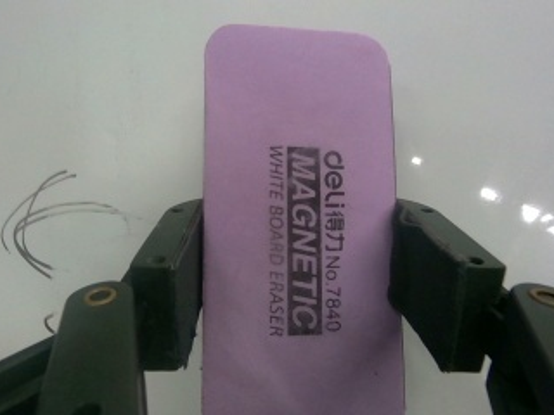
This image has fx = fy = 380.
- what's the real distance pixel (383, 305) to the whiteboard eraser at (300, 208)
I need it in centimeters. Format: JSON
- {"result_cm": 3.0}
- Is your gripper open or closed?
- It is closed around the eraser, with a finger against each side.
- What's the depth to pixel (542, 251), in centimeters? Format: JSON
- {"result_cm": 11.0}
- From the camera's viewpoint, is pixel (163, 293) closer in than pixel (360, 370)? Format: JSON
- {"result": true}
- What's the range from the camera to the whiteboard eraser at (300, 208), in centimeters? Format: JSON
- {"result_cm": 8.7}
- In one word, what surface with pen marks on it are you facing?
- Whiteboard
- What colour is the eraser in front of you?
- Light purple with black lettering
